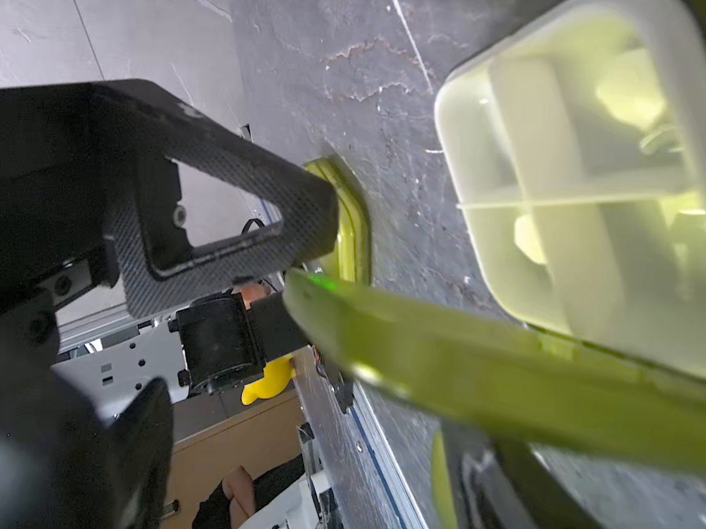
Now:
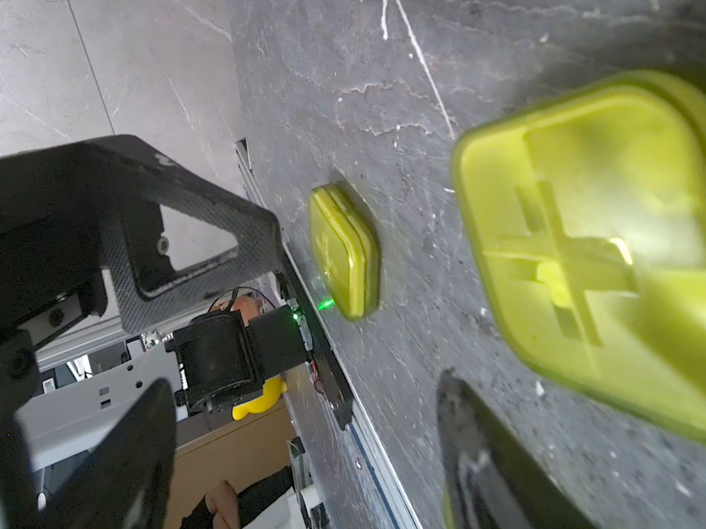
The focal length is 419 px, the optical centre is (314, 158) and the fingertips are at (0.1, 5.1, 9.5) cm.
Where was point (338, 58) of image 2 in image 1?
[323, 23]
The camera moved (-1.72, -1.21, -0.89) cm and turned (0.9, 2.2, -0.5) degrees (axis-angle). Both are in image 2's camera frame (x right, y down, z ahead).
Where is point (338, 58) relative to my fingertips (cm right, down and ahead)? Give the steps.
Match in image 1: (323, 23)
Lens distortion: small
Corrected for the turn = (323, 23) rotated by (-0.9, -2.2, 0.5) degrees = (308, 30)
Disparity in x = 308 - 338 = -30 px
Pixels from centre = 308 - 314 = -6 px
Depth = (focal length * move right - pixels from centre * move ahead) / disparity = (419 * (-1.72) - (-6) * (-0.89)) / (-30) = (-720.68 - 5.34) / (-30) = -726.02 / (-30) = 24.2 cm
Right of the camera: about 1.4 cm
Down from the camera: about -5.4 cm
From the fingertips = (right, down, depth) - fingertips = (1.4, -5.4, 24.2) - (0.1, 5.1, 9.5) = (1.3, -10.5, 14.7) cm
Is that point where the fingertips would close? no
